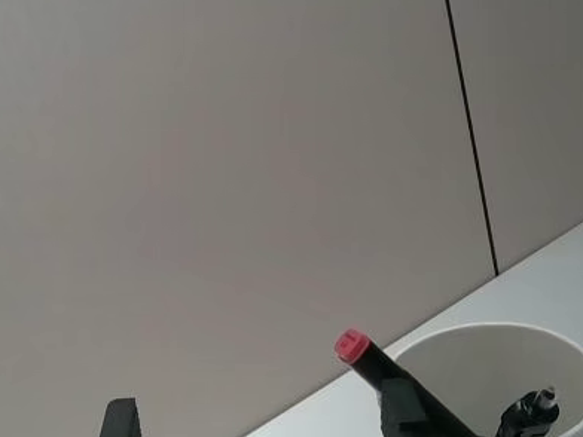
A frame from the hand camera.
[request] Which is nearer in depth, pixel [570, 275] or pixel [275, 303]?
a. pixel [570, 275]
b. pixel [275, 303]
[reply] b
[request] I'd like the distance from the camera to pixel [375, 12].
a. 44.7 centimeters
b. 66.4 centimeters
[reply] a
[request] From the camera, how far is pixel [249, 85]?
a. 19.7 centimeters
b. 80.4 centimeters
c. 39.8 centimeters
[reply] c
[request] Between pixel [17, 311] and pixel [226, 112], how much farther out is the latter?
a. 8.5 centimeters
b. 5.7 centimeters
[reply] b
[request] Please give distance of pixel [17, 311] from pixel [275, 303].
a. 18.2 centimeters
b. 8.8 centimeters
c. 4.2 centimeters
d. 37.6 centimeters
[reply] a
